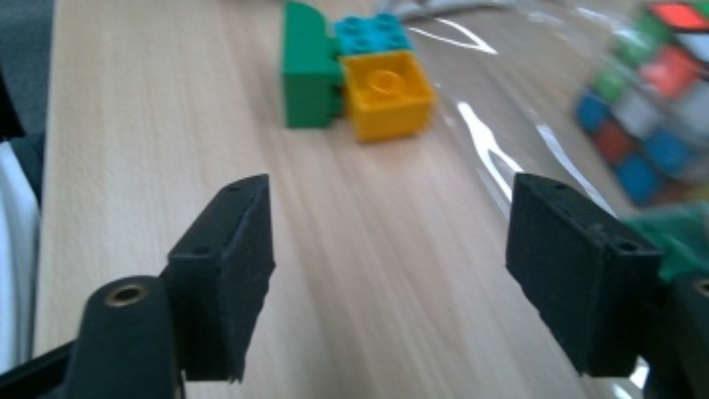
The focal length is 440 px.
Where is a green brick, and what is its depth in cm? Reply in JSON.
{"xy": [307, 62], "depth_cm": 16.5}
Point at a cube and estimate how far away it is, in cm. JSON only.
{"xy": [688, 84], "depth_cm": 14.2}
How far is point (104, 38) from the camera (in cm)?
21.7
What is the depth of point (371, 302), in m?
0.144
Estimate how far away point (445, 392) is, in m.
0.128
